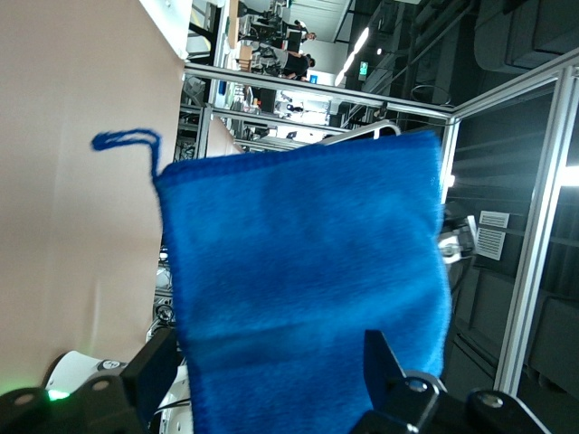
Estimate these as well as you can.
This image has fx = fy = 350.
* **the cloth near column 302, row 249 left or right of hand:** right
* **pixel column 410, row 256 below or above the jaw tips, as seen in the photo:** above
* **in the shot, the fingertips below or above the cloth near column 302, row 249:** below
